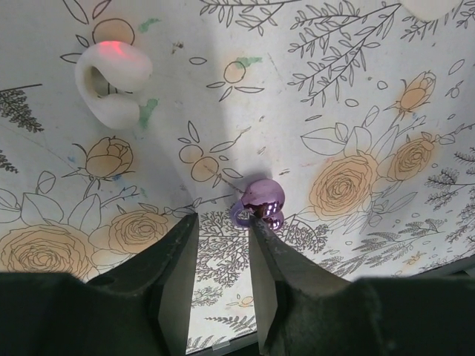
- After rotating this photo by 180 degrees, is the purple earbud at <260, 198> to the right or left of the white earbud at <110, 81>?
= left
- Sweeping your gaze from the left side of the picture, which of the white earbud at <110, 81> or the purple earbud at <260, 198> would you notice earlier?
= the white earbud
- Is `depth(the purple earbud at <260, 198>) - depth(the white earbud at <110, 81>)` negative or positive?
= positive
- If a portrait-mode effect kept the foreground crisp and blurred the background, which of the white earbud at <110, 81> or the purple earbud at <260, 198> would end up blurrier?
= the purple earbud
